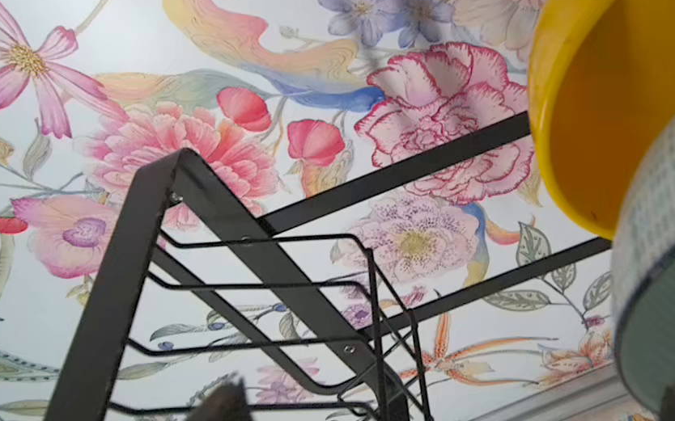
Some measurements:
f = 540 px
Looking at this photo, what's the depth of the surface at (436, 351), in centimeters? 60.3 centimeters
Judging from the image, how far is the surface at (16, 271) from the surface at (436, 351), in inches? 14.8 inches
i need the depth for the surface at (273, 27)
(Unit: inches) 12.9 inches
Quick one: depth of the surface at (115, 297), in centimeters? 17.1 centimeters
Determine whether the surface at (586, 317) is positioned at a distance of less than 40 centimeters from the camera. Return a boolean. false
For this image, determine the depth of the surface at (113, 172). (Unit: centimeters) 40.3 centimeters
